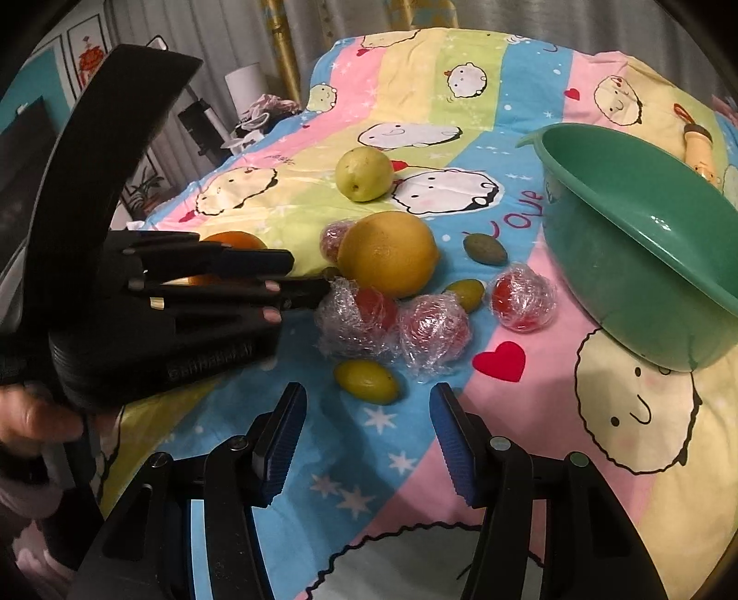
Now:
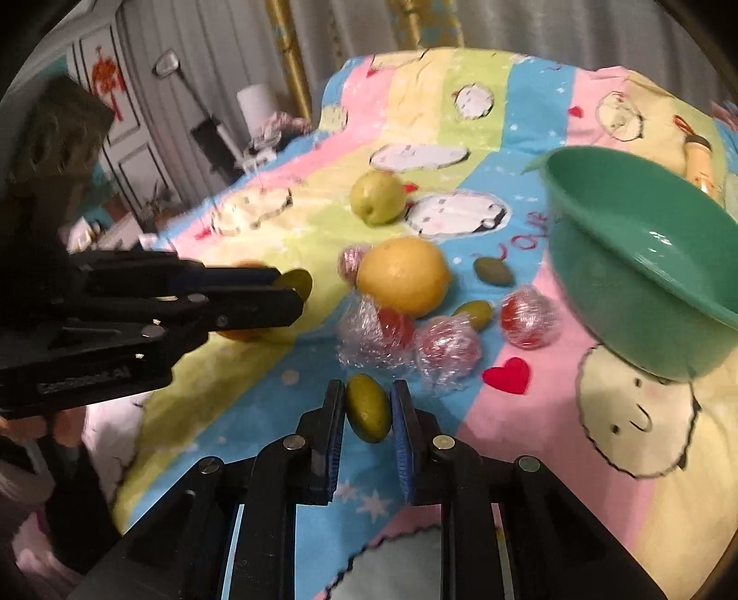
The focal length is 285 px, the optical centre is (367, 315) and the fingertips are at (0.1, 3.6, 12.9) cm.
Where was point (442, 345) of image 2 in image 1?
[428, 326]
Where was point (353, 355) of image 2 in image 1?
[332, 343]
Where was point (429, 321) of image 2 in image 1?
[414, 301]
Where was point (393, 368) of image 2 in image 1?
[377, 355]
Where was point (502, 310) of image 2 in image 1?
[494, 291]
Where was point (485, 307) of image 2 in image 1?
[476, 287]
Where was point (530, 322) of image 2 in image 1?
[525, 304]
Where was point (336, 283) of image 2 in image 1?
[317, 262]
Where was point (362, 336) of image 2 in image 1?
[340, 323]
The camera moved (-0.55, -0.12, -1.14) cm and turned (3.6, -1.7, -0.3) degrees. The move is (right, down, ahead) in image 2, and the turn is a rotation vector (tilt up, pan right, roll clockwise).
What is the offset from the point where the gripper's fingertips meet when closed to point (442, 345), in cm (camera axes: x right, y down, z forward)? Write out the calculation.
Match in image 1: (428, 326)
Lens distortion: small
Corrected for the turn = (428, 326) rotated by (-3.6, 1.7, 0.3) degrees = (437, 344)
Parallax in x = 437 - 442 = -5 px, too small to triangulate
Estimated depth ≈ 13.3 cm
Right of the camera = (x - centre x) · depth / focal length = (442 - 367) · 13.3 / 285 = 3.5 cm
Down from the camera = (y - centre y) · depth / focal length = (345 - 315) · 13.3 / 285 = 1.4 cm
Offset = (right, down, depth) - fingertips = (3.5, 1.4, 13.3) - (0.1, 3.6, 12.9) = (3.4, -2.2, 0.4) cm
Between the fingers? no
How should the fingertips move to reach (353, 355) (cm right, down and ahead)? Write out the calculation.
Match in image 1: (332, 343)
Lens distortion: small
Corrected for the turn = (332, 343) rotated by (-3.6, 1.7, 0.3) degrees = (340, 361)
Parallax in x = 340 - 353 = -13 px
Pixels from centre = 340 - 367 = -27 px
Depth = (focal length · move right - pixels from centre · move ahead) / parallax = (285 · (-0.55) - (-27) · (-1.14)) / (-13) = (-156.75 - 30.78) / (-13) = -187.53 / (-13) = 14.4 cm
Right of the camera = (x - centre x) · depth / focal length = (353 - 367) · 14.4 / 285 = -0.7 cm
Down from the camera = (y - centre y) · depth / focal length = (355 - 315) · 14.4 / 285 = 2.0 cm
Offset = (right, down, depth) - fingertips = (-0.7, 2.0, 14.4) - (0.1, 3.6, 12.9) = (-0.8, -1.6, 1.5) cm
Between the fingers? no
